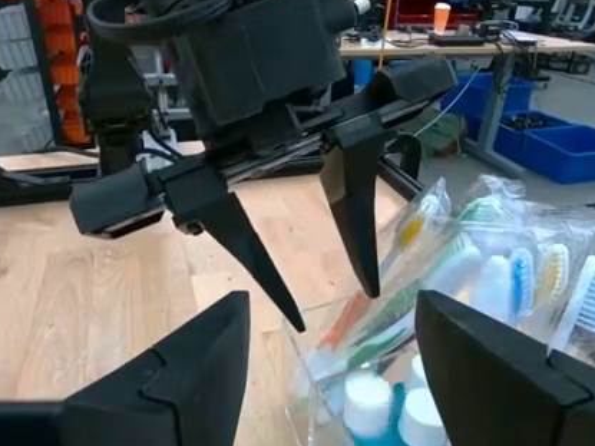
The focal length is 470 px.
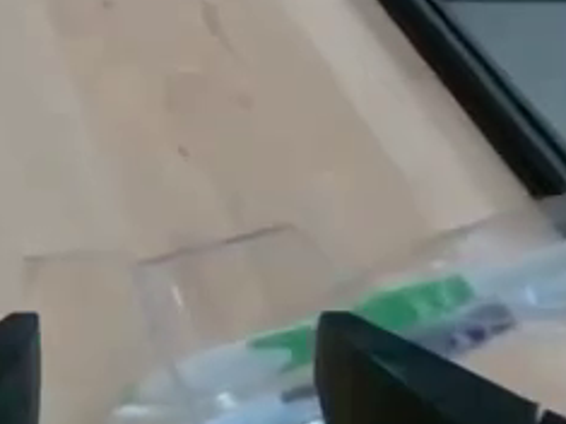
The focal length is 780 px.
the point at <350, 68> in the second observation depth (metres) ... 0.438
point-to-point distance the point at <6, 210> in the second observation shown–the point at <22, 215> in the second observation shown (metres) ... 0.007
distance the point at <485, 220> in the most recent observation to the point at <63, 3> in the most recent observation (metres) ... 0.235
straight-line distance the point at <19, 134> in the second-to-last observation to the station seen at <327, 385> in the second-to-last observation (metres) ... 3.229
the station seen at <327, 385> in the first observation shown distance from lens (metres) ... 0.257
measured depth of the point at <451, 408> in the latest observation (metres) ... 0.080
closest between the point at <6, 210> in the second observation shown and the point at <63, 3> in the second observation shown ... point at <6, 210> in the second observation shown
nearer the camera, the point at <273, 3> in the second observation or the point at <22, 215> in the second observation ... point at <22, 215> in the second observation
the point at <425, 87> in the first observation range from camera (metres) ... 0.210
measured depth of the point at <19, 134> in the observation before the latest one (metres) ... 2.871
